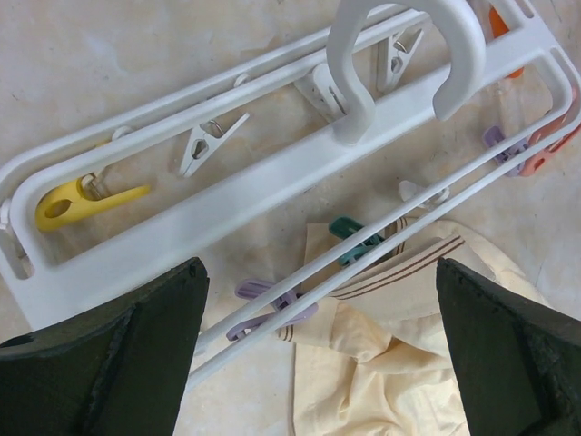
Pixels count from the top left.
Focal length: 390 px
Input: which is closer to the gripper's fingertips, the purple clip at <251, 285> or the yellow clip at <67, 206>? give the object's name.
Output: the purple clip
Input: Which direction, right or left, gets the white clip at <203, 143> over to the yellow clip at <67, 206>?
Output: left
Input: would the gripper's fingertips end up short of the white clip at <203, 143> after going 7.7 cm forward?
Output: yes
